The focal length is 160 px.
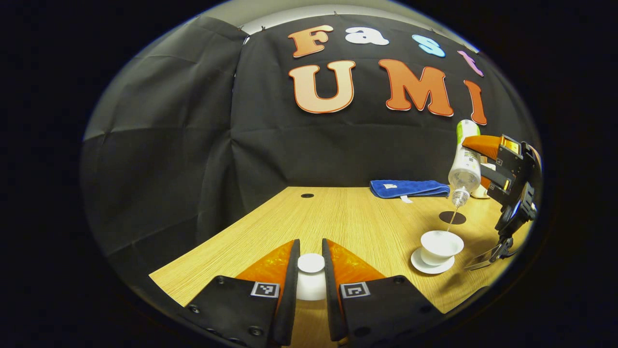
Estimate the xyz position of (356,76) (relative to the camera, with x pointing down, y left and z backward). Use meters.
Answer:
(-0.535, -0.218, -0.555)

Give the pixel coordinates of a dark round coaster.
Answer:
[445, 217]

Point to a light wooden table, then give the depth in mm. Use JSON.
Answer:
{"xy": [338, 217], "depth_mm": 440}

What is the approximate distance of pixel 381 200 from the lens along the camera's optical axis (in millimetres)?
546

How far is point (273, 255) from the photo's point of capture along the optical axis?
0.11 meters

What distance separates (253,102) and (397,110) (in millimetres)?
689

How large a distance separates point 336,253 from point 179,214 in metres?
0.56

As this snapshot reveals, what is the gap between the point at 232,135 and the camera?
2.205 feet

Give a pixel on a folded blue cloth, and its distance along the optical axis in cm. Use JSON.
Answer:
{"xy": [409, 187], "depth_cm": 56.3}

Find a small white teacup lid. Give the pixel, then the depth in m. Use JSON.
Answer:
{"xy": [310, 263], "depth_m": 0.101}

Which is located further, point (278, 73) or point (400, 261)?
point (278, 73)

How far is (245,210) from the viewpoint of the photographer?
2.523 ft

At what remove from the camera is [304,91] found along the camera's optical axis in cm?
64.0

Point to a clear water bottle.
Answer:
(464,164)

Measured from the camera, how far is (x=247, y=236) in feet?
1.07

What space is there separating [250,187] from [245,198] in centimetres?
7.4

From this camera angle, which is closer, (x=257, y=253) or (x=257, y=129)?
(x=257, y=253)

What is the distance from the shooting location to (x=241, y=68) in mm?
574

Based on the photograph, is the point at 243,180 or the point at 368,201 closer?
the point at 368,201

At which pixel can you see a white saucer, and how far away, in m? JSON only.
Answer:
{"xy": [419, 263], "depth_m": 0.174}

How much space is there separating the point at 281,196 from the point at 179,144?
486 millimetres

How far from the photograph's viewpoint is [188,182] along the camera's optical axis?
0.44 m

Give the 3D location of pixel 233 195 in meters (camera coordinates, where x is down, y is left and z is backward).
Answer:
(0.105, 0.367, -0.679)
